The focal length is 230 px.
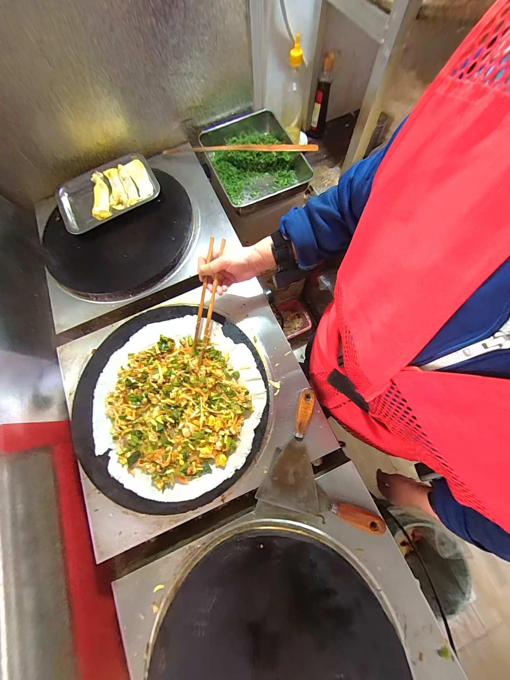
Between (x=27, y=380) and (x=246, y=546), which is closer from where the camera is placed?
(x=246, y=546)

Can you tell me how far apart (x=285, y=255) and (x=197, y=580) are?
578 mm

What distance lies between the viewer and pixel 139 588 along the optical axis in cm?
39.6

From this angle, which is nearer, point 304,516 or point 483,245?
point 483,245

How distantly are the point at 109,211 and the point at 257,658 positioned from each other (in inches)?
36.48

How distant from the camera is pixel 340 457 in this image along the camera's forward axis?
0.45 m

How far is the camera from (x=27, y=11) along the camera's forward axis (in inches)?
16.09

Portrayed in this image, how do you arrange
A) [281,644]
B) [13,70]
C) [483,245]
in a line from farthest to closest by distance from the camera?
[13,70], [281,644], [483,245]

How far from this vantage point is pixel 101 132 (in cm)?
58.7

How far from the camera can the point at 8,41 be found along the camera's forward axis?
0.43 metres

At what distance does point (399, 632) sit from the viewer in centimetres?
35.8

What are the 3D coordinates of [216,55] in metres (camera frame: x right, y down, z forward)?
(-0.093, -0.678, 0.538)

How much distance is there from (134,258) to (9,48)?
16.79 inches

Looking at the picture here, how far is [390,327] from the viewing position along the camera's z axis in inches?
8.28

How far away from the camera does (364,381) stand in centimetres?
25.9

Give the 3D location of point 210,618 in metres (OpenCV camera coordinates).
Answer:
(-0.070, 0.442, 0.358)

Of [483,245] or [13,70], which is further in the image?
[13,70]

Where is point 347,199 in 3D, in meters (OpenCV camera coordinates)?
(0.140, -0.214, 0.344)

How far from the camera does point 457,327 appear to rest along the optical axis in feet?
0.54

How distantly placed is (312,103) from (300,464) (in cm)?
96.7

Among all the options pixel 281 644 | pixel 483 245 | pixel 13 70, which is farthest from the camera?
pixel 13 70

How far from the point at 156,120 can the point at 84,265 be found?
435 mm

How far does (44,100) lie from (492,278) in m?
0.88
